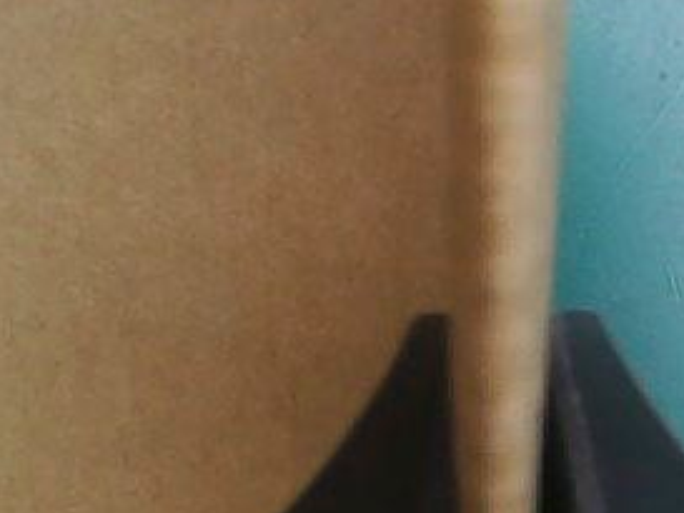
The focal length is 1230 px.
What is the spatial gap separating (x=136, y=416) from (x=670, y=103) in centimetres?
19.1

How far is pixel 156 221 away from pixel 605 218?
0.179m

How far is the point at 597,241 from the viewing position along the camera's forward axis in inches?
12.89

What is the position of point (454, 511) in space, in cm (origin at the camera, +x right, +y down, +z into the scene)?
(0.8, 1.8, 9.0)

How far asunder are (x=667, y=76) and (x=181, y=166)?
7.56 inches

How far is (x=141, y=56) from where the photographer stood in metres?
0.166

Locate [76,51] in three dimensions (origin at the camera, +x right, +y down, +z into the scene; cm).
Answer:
(-3.5, -2.7, 16.8)

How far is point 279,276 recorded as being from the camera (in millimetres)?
175

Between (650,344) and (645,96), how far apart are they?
66 millimetres

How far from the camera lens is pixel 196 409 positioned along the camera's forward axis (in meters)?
0.186

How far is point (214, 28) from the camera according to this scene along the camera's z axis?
6.41 inches

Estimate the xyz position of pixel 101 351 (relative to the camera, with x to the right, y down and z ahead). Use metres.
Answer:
(-0.034, 0.013, 0.186)

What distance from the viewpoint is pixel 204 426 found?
18.7cm

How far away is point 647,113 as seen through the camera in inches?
12.84

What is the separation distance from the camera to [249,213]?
17.3cm

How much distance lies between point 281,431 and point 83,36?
63 millimetres

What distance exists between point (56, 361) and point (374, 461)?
0.339 ft

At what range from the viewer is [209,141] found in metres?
0.170
